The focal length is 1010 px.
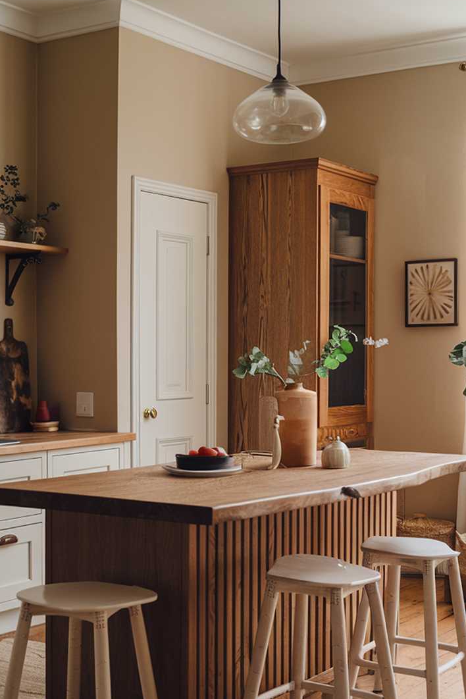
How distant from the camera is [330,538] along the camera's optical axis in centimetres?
355

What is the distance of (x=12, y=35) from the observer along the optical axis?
5.05 m

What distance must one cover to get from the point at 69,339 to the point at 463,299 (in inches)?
83.9

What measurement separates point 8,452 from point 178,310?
137cm

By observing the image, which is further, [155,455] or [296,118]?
[155,455]

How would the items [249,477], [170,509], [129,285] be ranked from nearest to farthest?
1. [170,509]
2. [249,477]
3. [129,285]

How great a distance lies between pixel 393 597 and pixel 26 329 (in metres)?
2.49

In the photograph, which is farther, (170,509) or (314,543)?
(314,543)

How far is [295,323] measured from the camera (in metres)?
5.40

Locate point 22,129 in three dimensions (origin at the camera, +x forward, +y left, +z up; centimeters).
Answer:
(512, 106, 110)

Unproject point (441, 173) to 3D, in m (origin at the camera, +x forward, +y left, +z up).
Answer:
(5.57, -1.15, 0.96)

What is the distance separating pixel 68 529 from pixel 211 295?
2645 mm

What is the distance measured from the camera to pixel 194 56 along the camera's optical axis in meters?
5.41

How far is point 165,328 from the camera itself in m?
5.18

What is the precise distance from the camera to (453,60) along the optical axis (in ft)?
18.1

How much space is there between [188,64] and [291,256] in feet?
3.74

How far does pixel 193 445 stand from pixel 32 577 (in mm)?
1240

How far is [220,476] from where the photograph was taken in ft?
10.4

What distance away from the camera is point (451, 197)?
5533mm

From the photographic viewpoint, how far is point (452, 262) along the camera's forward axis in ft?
18.1

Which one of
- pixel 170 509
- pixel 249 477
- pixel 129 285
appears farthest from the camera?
pixel 129 285

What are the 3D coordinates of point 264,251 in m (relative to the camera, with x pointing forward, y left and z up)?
(5.52, -0.17, 0.53)
